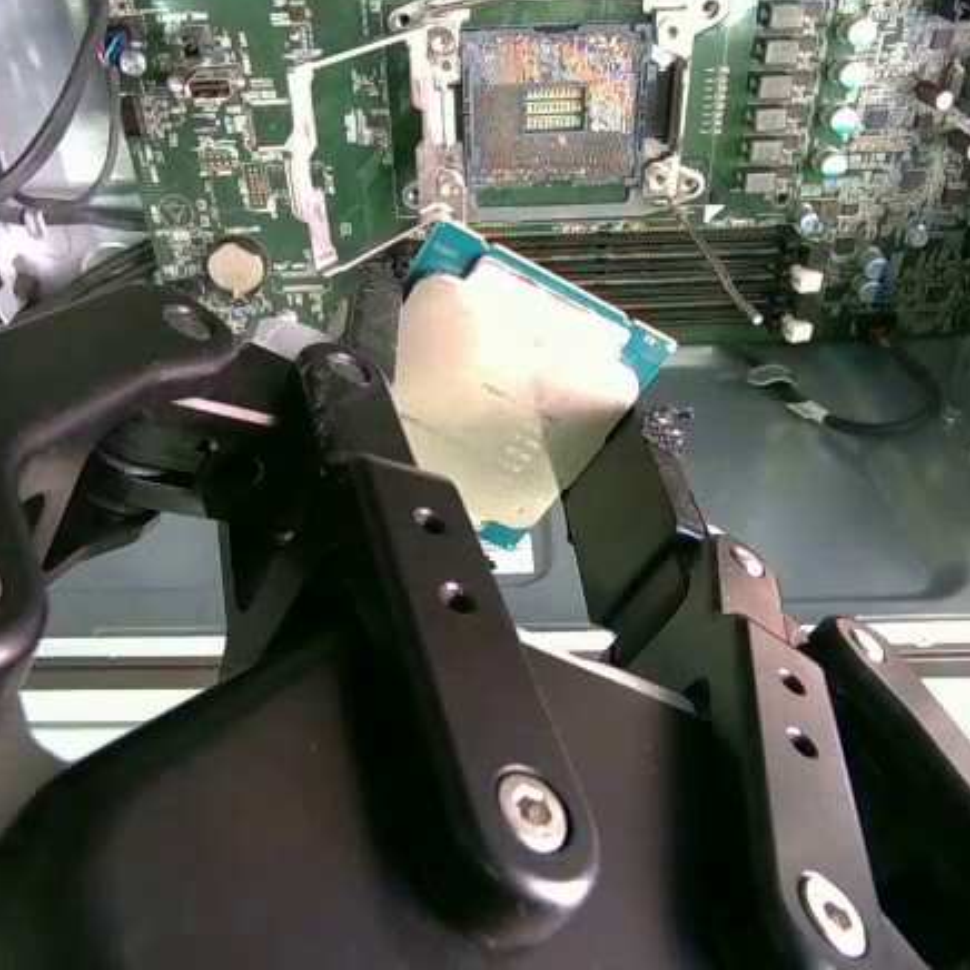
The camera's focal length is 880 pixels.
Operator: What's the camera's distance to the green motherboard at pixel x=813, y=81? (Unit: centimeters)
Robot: Measured from the camera, the green motherboard at pixel x=813, y=81 is 27.9 centimeters away.
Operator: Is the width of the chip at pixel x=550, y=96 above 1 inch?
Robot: yes
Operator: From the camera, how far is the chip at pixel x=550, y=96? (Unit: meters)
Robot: The distance between the lens and the chip at pixel x=550, y=96 is 0.281 meters.
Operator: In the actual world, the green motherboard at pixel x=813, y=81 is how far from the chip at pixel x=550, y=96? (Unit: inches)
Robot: Measured in 3D, the distance from the green motherboard at pixel x=813, y=81 to the chip at pixel x=550, y=96 is 3.3 inches.
